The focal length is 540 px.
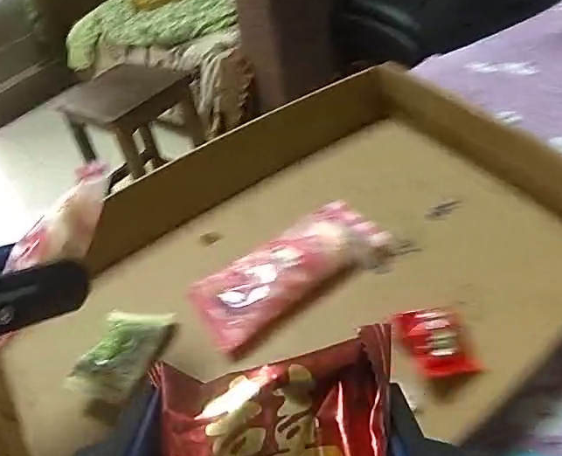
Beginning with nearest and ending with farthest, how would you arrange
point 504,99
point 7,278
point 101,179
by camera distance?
point 7,278 < point 101,179 < point 504,99

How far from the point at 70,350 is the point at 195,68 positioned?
1.52m

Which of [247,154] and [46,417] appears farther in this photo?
[247,154]

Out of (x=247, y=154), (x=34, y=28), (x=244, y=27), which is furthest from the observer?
(x=34, y=28)

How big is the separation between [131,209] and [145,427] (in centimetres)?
21.2

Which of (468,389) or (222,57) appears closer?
(468,389)

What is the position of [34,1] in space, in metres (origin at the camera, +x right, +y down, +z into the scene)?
(-1.363, -1.288, 2.594)

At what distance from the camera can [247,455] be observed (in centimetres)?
9.3

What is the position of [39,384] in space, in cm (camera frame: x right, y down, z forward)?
(-11.9, 7.7, 23.9)

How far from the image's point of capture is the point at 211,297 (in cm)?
24.6

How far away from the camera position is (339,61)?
57.00 inches

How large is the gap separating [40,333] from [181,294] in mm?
82

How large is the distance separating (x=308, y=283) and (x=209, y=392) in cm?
14.4

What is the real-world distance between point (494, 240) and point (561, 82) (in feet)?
0.66

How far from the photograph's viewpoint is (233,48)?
1.52 m

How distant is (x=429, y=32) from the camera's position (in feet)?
3.93

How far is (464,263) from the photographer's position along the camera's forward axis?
254 mm

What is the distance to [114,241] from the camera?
0.29 m

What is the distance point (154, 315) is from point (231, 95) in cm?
136.9

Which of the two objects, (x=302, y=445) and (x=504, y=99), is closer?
(x=302, y=445)

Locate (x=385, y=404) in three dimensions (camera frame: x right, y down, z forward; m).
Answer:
(0.020, 0.034, 0.098)

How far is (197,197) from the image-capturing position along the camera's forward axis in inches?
12.28

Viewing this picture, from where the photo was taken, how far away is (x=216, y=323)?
0.789 ft
